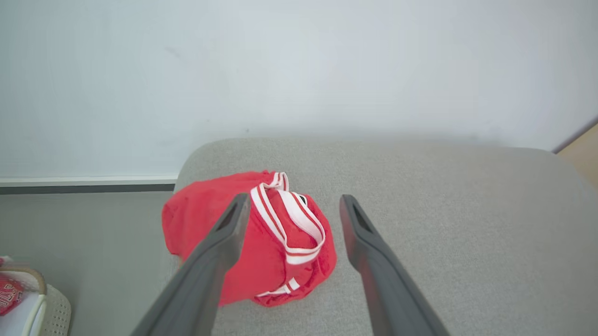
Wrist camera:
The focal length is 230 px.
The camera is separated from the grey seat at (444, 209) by 387 millimetres.
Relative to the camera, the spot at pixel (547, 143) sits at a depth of 632 millimetres.
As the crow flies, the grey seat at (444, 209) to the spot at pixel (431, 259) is 108 millimetres.
